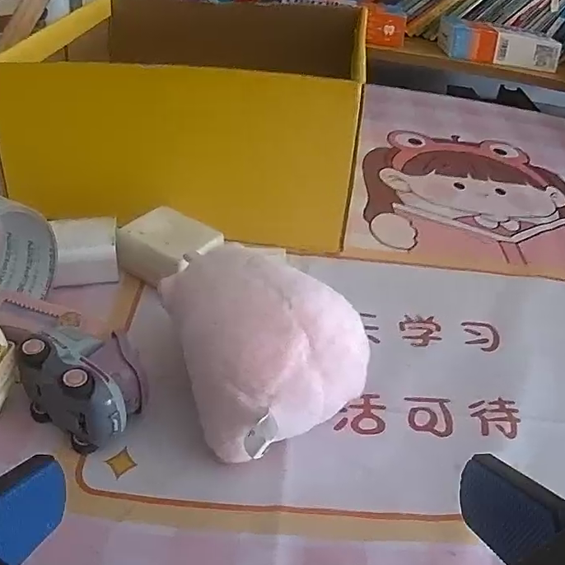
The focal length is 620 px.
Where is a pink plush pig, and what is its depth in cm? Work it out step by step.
Position in the image: (273, 347)
Endpoints: (187, 368), (358, 315)
Span in the image = sqrt((358 - 187)^2 + (368 - 315)^2) = 179 px
Physical span: about 7.5 cm
Distance = focal length * physical span / span in the image = 620 * 7.5 / 179 = 26.0 cm
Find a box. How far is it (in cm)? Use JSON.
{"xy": [223, 114], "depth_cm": 34.3}
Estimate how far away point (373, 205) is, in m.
0.450
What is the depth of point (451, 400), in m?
0.306
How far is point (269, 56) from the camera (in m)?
0.514
